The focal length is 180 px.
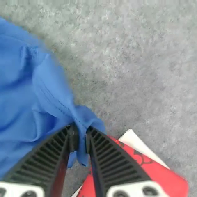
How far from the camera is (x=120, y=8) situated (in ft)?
0.833

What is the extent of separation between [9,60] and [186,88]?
269 millimetres

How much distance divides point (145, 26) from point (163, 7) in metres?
0.045

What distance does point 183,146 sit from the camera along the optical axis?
31.8 centimetres

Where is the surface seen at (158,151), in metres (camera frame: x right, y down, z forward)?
(0.096, 0.084, 0.298)

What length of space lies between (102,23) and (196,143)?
25.8 centimetres

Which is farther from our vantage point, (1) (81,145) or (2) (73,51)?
(2) (73,51)

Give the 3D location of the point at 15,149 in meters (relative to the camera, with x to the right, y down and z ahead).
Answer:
(-0.088, 0.053, 0.194)

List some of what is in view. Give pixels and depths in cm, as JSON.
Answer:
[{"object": "red shirt", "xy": [169, 180], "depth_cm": 25.9}, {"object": "blue shirt", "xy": [5, 91], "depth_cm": 19.0}]

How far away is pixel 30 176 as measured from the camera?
8.3cm

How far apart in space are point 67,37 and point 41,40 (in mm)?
32

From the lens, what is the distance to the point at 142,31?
0.886 ft

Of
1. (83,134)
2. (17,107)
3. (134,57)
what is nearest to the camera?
(83,134)

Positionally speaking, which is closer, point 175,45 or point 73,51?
point 73,51

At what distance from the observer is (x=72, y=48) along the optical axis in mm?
232

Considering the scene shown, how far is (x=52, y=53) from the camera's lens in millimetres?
223

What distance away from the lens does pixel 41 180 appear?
0.267 feet

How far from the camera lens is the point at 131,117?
0.273m
